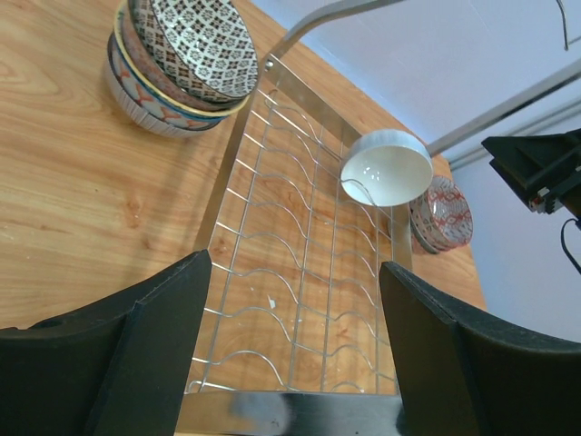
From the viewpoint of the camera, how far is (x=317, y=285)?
44.1cm

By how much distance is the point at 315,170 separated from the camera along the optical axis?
0.521m

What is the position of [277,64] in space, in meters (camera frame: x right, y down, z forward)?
(-0.022, -0.184, 0.415)

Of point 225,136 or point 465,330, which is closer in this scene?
point 465,330

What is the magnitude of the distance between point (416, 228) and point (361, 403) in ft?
1.388

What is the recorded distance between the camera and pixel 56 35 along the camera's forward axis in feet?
1.043

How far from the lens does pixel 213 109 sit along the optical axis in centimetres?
29.4

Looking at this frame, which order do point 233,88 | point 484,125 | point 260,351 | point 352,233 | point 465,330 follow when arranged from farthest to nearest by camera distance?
point 352,233, point 484,125, point 260,351, point 233,88, point 465,330

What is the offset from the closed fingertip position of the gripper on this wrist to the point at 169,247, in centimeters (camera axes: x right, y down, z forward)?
(-11.5, 0.5, 17.4)

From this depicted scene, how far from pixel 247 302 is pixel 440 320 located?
11.51 inches

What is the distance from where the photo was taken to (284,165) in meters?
0.479

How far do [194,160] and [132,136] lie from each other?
65 millimetres

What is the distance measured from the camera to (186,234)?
34.0 centimetres

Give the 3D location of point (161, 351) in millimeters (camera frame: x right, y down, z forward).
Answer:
(-38, 37, 99)

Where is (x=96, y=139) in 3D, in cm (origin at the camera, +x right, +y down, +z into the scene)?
(-17.6, -7.2, 31.0)

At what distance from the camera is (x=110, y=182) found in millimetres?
306

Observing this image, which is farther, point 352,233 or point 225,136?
point 352,233

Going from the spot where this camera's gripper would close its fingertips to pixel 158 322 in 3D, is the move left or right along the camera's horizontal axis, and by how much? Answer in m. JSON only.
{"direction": "left", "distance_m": 0.037}

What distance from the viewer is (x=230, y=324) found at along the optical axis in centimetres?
33.9

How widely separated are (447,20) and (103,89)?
0.597 metres

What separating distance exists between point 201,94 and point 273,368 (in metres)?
0.263

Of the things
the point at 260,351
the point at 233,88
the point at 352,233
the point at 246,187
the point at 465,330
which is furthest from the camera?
the point at 352,233

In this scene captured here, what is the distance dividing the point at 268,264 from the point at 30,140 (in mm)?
243

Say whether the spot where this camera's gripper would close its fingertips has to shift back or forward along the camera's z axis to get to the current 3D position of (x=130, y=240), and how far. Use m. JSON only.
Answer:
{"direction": "forward", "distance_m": 0.151}

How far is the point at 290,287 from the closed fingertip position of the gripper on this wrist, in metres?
0.267

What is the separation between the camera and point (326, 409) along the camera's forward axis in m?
0.154
